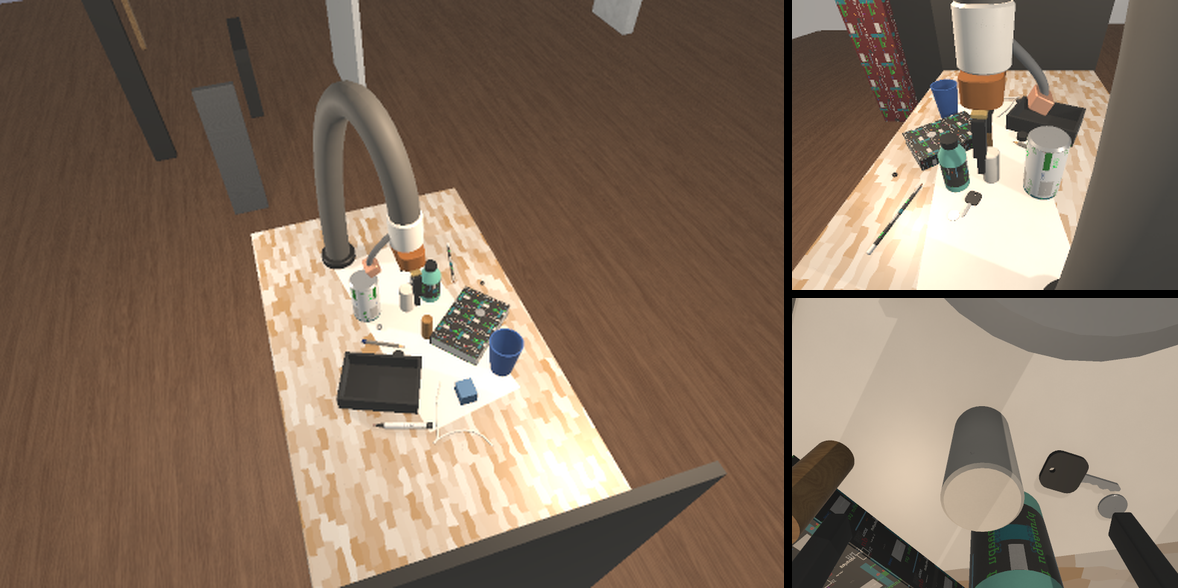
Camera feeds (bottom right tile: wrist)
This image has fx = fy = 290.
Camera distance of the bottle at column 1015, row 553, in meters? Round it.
Around 0.14 meters
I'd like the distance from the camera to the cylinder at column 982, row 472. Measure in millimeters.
Around 109 millimeters
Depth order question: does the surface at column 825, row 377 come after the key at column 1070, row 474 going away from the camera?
No
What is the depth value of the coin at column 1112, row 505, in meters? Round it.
Around 0.20 meters
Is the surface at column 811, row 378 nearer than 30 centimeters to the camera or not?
Yes
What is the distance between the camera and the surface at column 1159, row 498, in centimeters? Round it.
Around 20 centimeters
